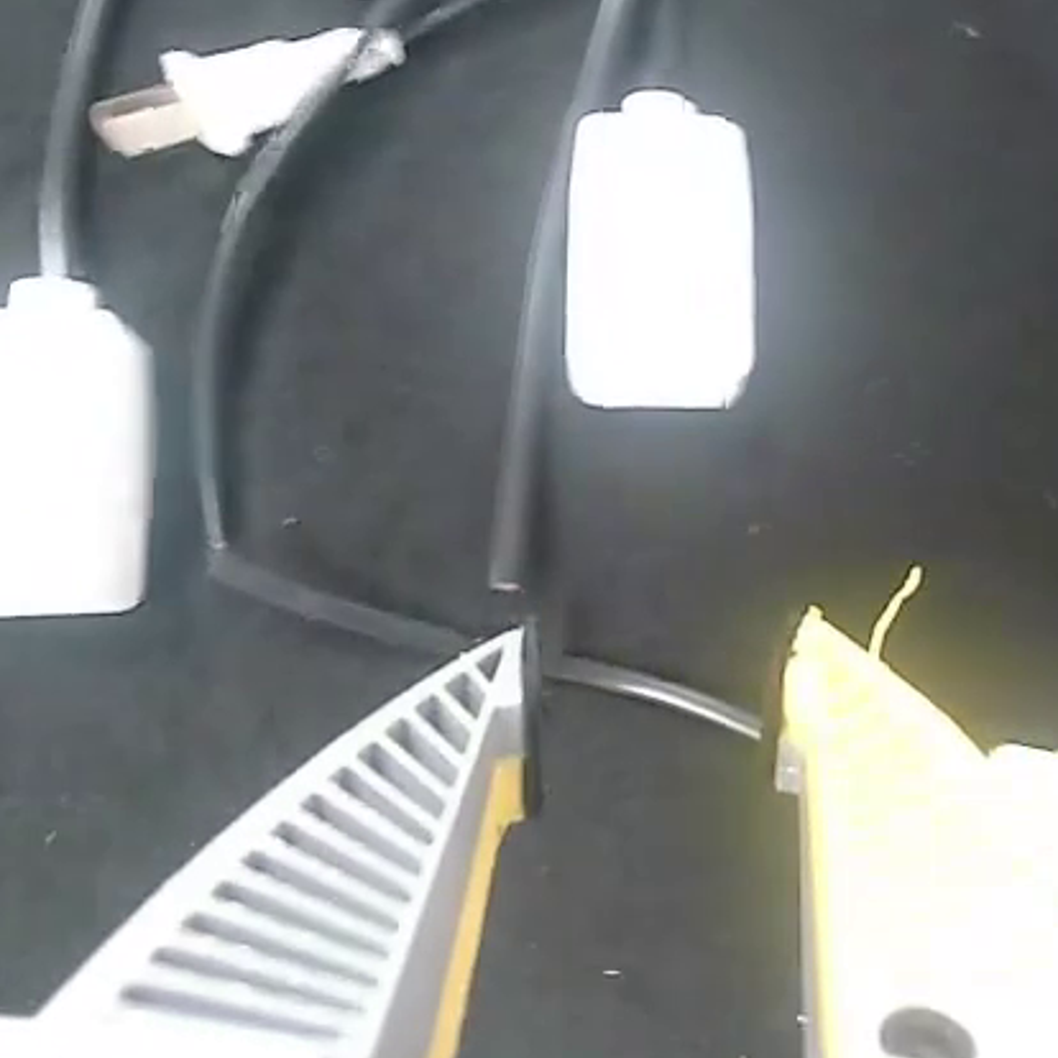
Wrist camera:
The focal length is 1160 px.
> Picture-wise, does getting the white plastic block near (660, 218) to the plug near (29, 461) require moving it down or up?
down
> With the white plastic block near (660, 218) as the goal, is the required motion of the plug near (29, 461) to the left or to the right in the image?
right
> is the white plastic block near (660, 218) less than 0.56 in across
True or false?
false
